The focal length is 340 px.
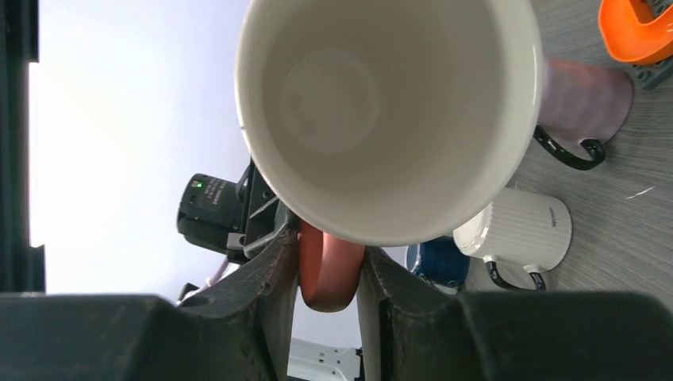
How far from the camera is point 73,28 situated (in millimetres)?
737

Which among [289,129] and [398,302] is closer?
[398,302]

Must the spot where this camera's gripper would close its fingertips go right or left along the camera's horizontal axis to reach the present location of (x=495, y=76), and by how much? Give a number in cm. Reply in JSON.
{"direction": "right", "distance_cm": 4.8}

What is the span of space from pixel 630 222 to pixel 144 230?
0.866 metres

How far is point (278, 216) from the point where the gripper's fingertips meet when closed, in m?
0.059

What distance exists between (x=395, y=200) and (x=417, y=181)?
0.034 ft

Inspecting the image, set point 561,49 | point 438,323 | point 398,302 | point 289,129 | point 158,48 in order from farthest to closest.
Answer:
1. point 158,48
2. point 561,49
3. point 289,129
4. point 398,302
5. point 438,323

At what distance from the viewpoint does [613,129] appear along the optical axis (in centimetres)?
32.8

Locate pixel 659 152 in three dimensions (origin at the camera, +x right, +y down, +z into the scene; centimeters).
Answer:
(27.3, -3.5, 28.4)

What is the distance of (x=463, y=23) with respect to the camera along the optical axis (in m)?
0.095

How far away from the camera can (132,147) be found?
2.533 ft

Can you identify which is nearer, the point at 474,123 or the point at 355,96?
the point at 474,123

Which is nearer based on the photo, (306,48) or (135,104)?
(306,48)

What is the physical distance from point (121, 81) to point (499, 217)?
0.799 metres

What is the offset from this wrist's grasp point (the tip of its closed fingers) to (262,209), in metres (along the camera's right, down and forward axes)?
(-0.039, -0.009, 0.056)

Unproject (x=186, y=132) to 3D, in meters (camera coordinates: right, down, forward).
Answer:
(-0.329, -0.141, 0.769)

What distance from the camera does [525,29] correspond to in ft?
0.279

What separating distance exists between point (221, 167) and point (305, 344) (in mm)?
434

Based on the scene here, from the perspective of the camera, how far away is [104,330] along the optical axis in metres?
0.031

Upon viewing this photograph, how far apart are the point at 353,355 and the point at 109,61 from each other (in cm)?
79.1

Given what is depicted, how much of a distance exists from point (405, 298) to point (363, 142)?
0.214 feet

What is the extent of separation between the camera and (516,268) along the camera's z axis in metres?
0.439

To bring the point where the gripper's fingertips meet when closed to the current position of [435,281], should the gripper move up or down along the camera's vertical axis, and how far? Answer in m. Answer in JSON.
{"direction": "down", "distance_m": 0.127}

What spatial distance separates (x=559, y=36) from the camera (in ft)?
1.468

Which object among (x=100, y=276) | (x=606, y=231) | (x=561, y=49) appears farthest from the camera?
(x=100, y=276)

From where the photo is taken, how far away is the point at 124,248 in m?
0.808

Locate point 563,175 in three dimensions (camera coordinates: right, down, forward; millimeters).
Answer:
(266, -23, 392)
